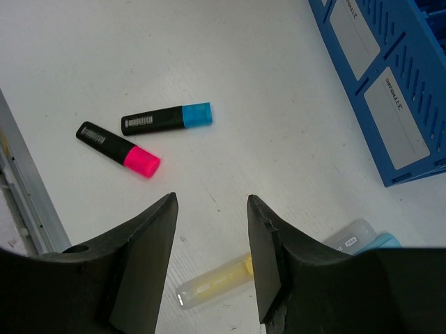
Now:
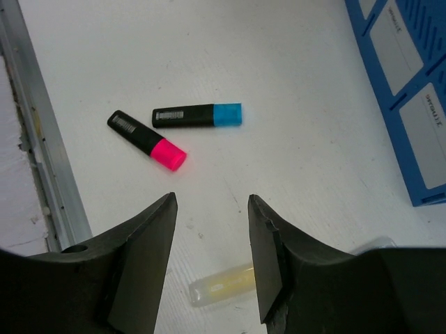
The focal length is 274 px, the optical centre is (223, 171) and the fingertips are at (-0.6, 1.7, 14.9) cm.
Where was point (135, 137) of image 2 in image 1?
[106, 147]
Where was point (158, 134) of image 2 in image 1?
[129, 142]
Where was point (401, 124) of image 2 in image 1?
[366, 108]
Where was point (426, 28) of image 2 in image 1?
[379, 13]
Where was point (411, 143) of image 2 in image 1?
[377, 126]
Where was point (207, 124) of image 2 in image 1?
[177, 126]
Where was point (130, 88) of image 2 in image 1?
[96, 97]
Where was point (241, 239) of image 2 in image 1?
[223, 238]
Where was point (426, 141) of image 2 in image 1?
[390, 123]
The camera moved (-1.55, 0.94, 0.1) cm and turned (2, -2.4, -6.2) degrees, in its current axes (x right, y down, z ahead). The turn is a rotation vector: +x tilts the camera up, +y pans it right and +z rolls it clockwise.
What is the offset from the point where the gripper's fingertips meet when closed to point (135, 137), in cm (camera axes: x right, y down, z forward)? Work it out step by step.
Match in image 1: (106, 147)
Lens distortion: small
Corrected for the turn = (106, 147) rotated by (-2, 2.4, 6.2) degrees = (122, 145)
Disparity in x = 122 - 135 = -13 px
Pixels from centre = 122 - 223 = -101 px
Depth = (focal length × move right - pixels from centre × move ahead) / disparity = (274 × (-1.55) - (-101) × 0.1) / (-13) = (-424.7 - (-10.1)) / (-13) = -414.6 / (-13) = 31.9 cm
Right of the camera = (x - centre x) × depth / focal length = (135 - 223) × 31.9 / 274 = -10.2 cm
Down from the camera = (y - centre y) × depth / focal length = (137 - 171) × 31.9 / 274 = -4.0 cm
Offset = (right, down, depth) - fingertips = (-10.2, -4.0, 31.9) - (-0.6, 1.7, 14.9) = (-9.6, -5.7, 17.0) cm
Between the fingers? no
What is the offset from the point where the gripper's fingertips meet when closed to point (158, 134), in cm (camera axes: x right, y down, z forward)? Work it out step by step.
Match in image 1: (129, 142)
Lens distortion: small
Corrected for the turn = (129, 142) rotated by (-2, 2.4, 6.2) degrees = (145, 143)
Disparity in x = 145 - 158 = -13 px
Pixels from centre = 145 - 223 = -78 px
Depth = (focal length × move right - pixels from centre × move ahead) / disparity = (274 × (-1.55) - (-78) × 0.1) / (-13) = (-424.7 - (-7.8)) / (-13) = -416.9 / (-13) = 32.1 cm
Right of the camera = (x - centre x) × depth / focal length = (158 - 223) × 32.1 / 274 = -7.6 cm
Down from the camera = (y - centre y) × depth / focal length = (134 - 171) × 32.1 / 274 = -4.3 cm
Offset = (right, down, depth) - fingertips = (-7.6, -4.3, 32.1) - (-0.6, 1.7, 14.9) = (-7.0, -6.0, 17.2) cm
Between the fingers? no
